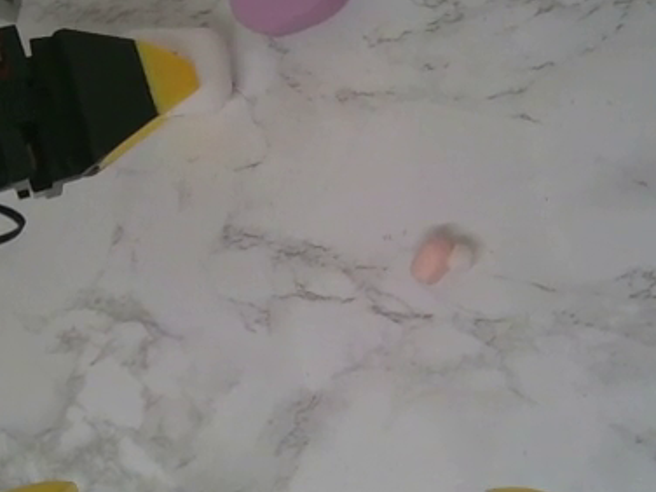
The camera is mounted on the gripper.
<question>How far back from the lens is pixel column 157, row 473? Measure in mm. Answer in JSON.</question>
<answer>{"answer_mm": 395}</answer>
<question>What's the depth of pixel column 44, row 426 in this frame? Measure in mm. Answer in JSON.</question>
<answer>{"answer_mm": 447}</answer>
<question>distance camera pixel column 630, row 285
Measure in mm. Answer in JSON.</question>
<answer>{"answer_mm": 272}</answer>
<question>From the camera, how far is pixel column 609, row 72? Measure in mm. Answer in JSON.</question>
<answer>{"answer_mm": 275}</answer>
